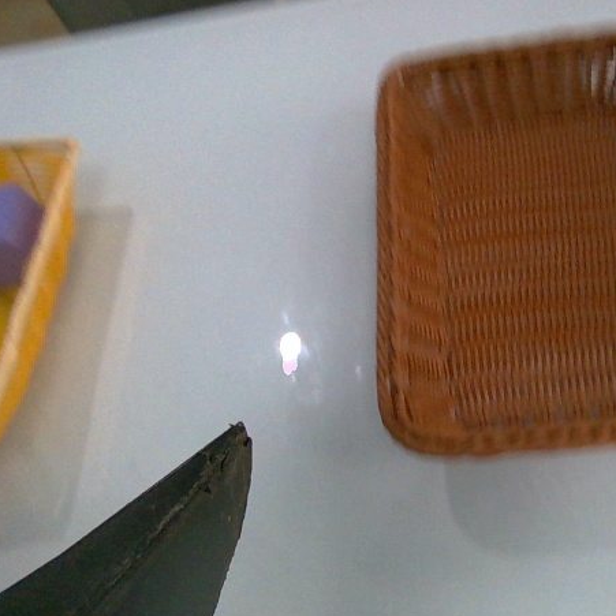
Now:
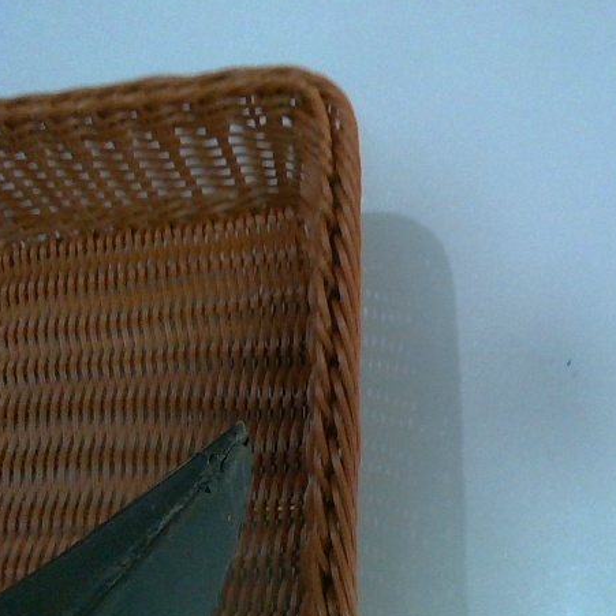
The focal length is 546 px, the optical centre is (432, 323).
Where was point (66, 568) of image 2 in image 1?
on the gripper
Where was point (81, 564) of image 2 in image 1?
on the gripper
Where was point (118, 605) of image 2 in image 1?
on the gripper
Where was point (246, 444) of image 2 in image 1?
on the gripper
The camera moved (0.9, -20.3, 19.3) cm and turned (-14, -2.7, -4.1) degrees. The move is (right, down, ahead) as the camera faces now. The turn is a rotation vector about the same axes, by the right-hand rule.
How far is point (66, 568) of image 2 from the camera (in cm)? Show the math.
Same point in image 1: it moves with the camera, so can't triangulate
Estimated depth ≈ 6.4 cm
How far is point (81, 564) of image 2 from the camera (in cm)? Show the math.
Same point in image 1: it moves with the camera, so can't triangulate
Estimated depth ≈ 6.5 cm
